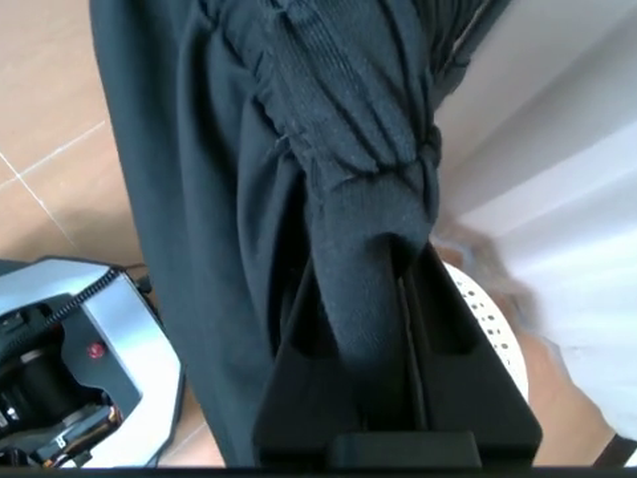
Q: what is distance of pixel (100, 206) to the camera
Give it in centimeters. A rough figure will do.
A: About 122 centimeters.
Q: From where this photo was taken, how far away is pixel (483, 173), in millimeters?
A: About 992 millimeters.
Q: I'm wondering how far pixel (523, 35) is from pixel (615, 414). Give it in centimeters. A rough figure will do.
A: Roughly 119 centimeters.
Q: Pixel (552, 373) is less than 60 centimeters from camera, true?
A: No
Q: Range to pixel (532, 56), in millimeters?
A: Close to 700 millimeters.
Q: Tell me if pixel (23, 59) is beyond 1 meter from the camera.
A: Yes
